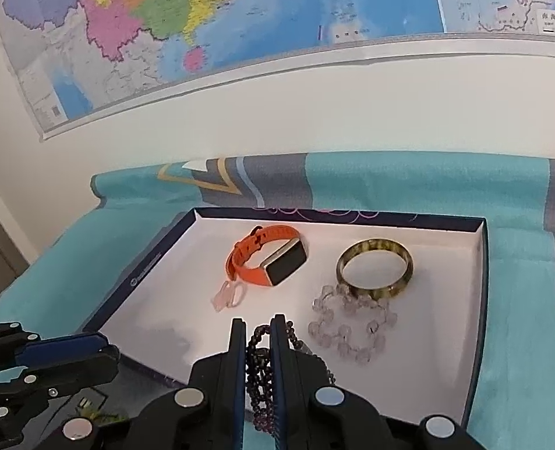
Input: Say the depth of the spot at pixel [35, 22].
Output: About 0.445 m from the camera.
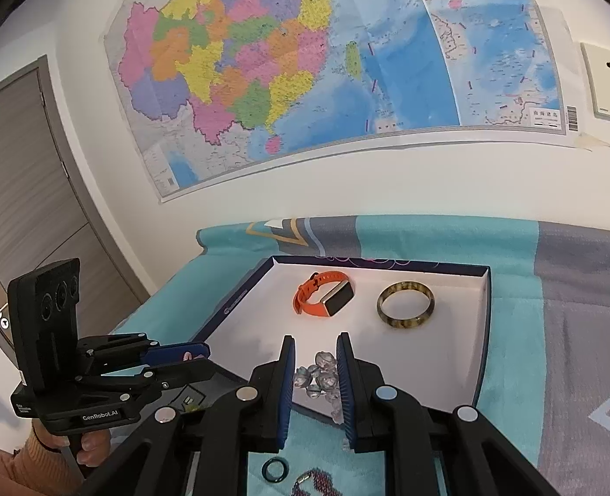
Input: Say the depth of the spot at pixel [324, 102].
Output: About 0.319 m from the camera.
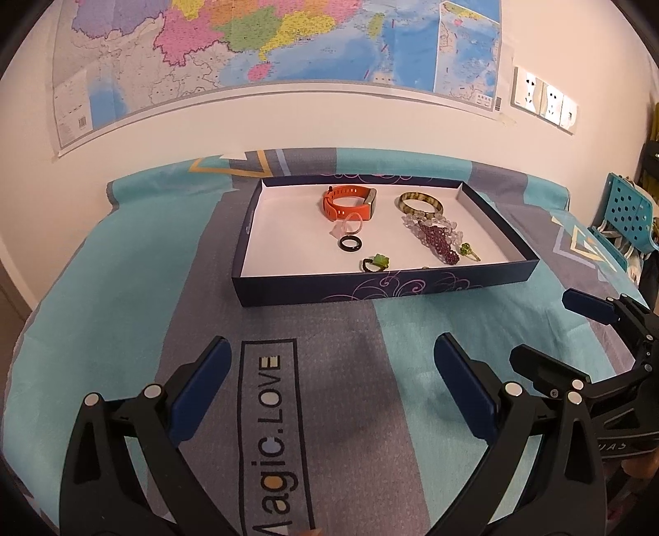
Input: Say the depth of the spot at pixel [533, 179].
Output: About 0.411 m from the camera.
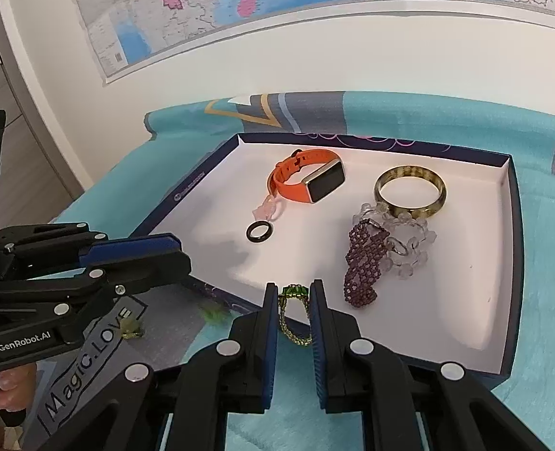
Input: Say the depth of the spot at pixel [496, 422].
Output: About 0.043 m from the camera.
